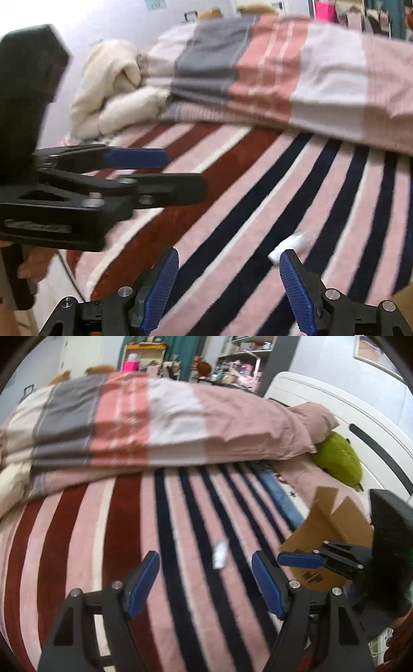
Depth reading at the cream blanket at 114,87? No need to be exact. roughly 64 cm
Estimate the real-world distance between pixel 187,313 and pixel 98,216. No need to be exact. roughly 21 cm
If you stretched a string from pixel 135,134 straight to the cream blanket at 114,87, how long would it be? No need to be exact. roughly 21 cm
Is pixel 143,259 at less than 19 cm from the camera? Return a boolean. false
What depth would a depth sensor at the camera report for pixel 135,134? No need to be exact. roughly 61 cm
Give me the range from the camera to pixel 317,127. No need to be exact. roughly 39 cm
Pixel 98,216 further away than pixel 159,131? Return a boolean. false
